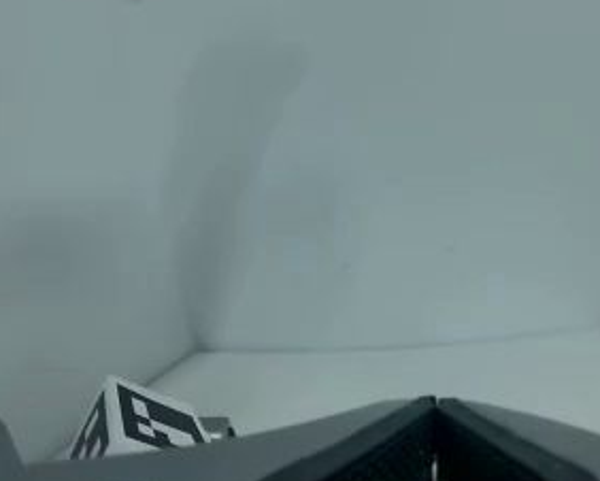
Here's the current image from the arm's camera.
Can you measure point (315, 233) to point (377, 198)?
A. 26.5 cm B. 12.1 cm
B

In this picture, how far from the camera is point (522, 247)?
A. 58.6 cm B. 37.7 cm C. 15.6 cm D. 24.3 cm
B

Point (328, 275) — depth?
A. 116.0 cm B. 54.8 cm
B

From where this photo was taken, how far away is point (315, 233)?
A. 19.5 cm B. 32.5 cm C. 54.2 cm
C

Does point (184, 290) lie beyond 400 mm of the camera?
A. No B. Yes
B

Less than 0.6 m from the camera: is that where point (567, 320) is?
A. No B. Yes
B

